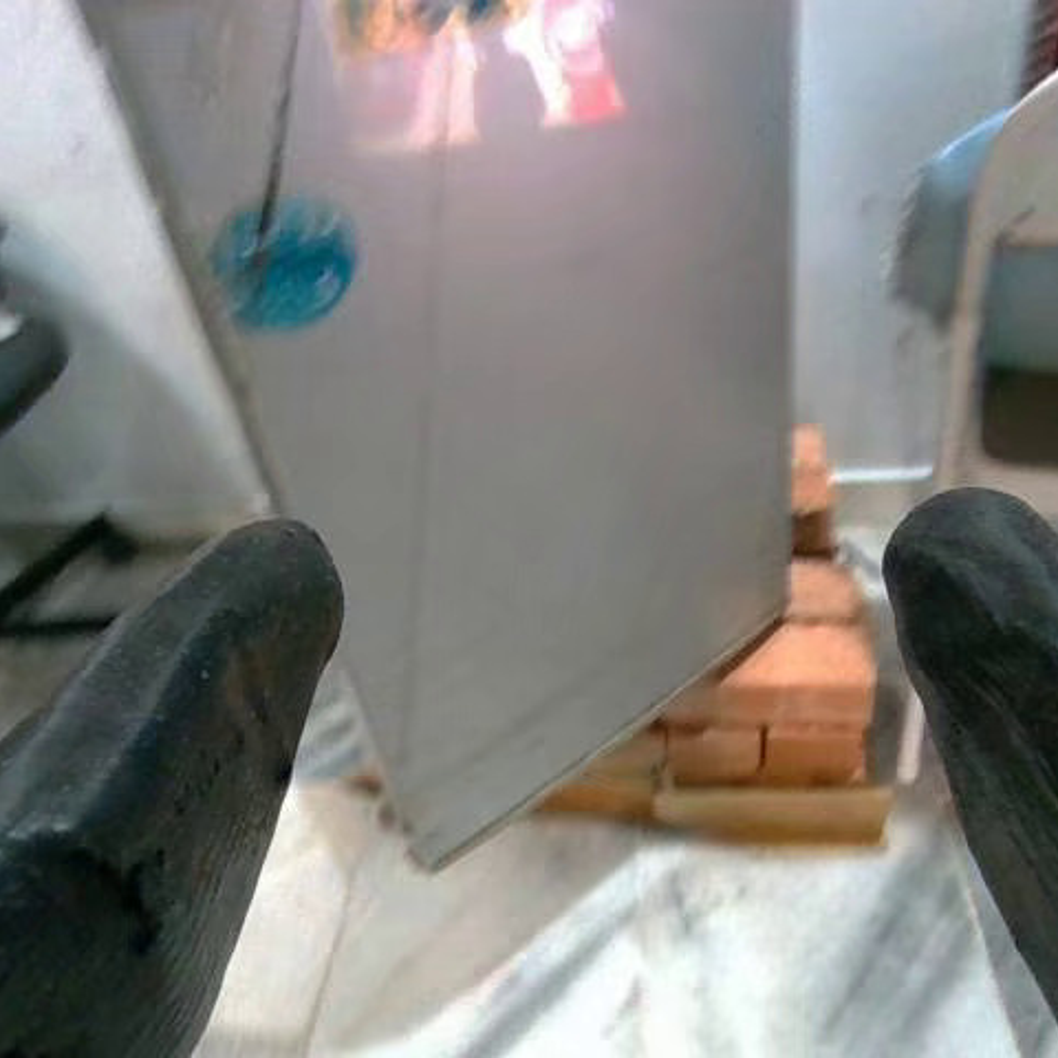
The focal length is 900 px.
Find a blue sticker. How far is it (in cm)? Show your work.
Location: (283, 285)
Edge pixels: (220, 280), (355, 250)
Size in the image = sqrt((355 - 220)^2 + (280 - 250)^2) = 138 px
Real size ≈ 7.1 cm
Depth = focal length * real size / size in the image = 900 * 7.1 / 138 = 46.3 cm
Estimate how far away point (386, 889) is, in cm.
95.6
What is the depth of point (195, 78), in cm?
37.9
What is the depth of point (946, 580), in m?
0.09
